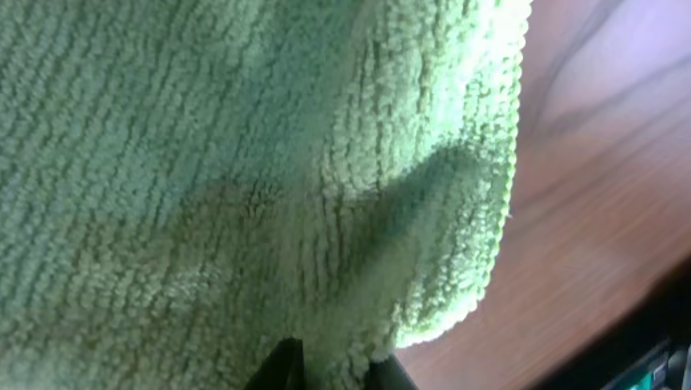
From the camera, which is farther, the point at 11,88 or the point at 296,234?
the point at 296,234

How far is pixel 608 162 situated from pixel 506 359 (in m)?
0.102

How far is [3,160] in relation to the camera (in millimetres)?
84

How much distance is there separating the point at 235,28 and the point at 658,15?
5.85 inches

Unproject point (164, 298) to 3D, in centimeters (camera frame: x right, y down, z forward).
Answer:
(-4.5, 2.6, 10.5)

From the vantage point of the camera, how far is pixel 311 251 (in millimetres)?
106

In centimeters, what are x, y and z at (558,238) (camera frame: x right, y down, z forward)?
(9.0, 1.8, 18.6)

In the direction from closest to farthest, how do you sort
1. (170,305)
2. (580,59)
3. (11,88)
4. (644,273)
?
(11,88), (170,305), (580,59), (644,273)

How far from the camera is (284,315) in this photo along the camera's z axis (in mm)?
107

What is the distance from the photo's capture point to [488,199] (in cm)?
11.1

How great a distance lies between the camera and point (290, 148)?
0.106m

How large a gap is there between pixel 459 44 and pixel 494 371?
0.553 feet

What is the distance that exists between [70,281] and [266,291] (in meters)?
0.045

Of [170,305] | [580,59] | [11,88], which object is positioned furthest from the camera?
[580,59]

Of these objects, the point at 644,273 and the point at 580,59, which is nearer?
the point at 580,59

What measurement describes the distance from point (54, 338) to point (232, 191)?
0.175 feet

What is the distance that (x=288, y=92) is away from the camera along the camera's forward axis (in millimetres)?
103

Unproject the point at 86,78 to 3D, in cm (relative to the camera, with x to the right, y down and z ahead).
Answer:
(-5.2, -2.3, 8.5)

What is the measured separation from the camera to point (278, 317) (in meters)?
0.107

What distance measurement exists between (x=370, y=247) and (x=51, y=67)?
78 mm

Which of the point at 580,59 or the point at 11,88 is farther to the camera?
the point at 580,59

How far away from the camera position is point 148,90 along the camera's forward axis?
0.091 meters

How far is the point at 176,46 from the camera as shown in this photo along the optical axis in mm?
90
